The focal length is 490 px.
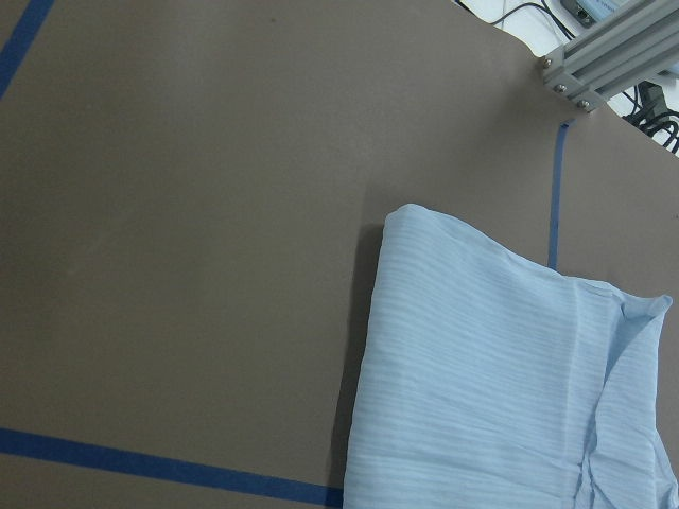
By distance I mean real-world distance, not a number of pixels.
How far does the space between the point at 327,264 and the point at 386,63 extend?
0.554 feet

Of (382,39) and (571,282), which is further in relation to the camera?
(571,282)

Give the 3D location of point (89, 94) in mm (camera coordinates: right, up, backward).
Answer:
(-135, 87, -265)

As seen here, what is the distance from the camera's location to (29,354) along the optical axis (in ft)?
0.741

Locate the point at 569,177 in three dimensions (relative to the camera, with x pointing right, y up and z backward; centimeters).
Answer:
(20.7, 7.2, -44.5)

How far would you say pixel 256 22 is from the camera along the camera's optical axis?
12.84 inches

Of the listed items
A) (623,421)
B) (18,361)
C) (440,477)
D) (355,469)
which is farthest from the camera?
(623,421)

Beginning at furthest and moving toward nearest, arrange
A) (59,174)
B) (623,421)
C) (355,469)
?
(623,421) > (355,469) > (59,174)

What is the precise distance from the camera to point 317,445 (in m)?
0.282

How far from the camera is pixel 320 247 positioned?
31.2 cm

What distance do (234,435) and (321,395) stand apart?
0.055 m

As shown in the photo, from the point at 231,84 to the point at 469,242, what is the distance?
0.193 m

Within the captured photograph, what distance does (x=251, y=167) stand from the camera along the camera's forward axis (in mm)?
301

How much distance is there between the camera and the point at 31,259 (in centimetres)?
23.5

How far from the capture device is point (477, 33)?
431 mm

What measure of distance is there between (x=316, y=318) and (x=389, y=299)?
47 mm

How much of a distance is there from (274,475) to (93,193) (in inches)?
6.96

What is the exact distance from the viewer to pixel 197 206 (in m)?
0.279

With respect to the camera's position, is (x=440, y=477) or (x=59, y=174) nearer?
(x=59, y=174)

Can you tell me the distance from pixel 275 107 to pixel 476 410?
245mm

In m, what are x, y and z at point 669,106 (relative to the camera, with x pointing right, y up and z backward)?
(0.474, 0.217, -0.705)

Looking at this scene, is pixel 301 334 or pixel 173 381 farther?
pixel 301 334

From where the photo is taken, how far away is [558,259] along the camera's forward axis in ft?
1.363
